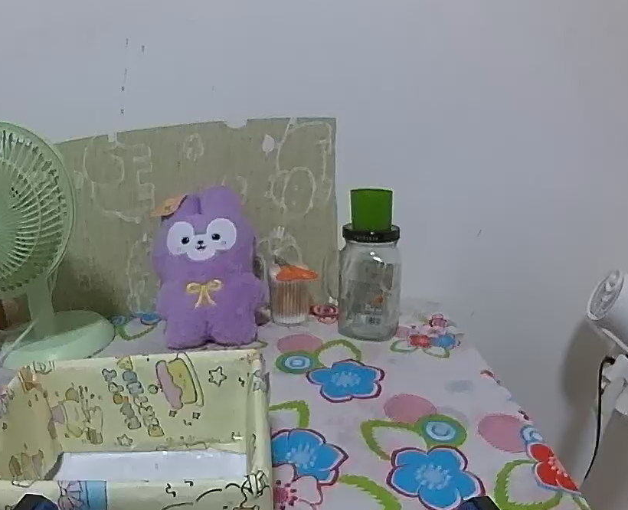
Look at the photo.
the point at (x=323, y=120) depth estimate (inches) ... 26.1
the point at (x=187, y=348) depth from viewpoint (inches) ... 22.6
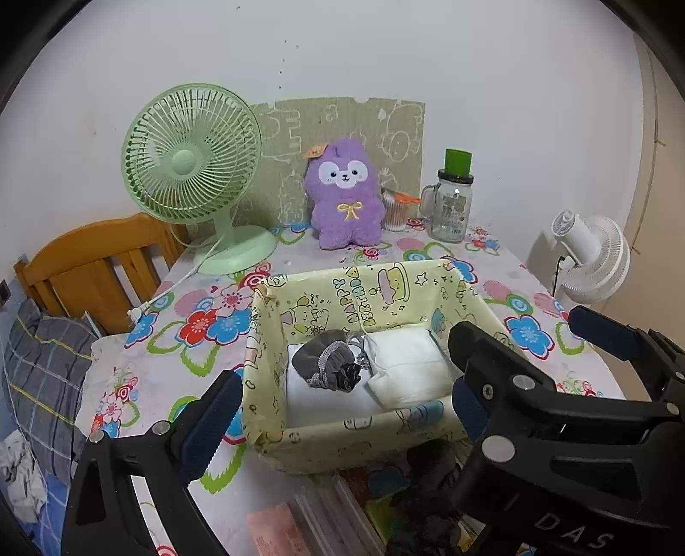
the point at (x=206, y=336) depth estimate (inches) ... 12.3
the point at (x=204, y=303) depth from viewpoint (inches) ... 14.4
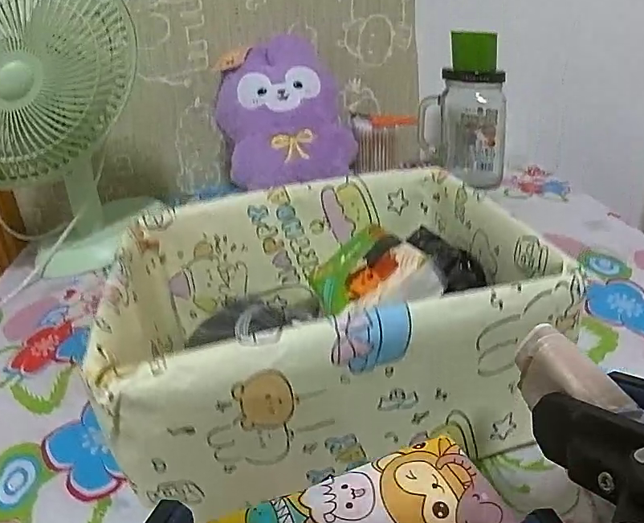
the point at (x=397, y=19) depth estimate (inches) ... 23.2
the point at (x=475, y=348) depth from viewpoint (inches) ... 6.8
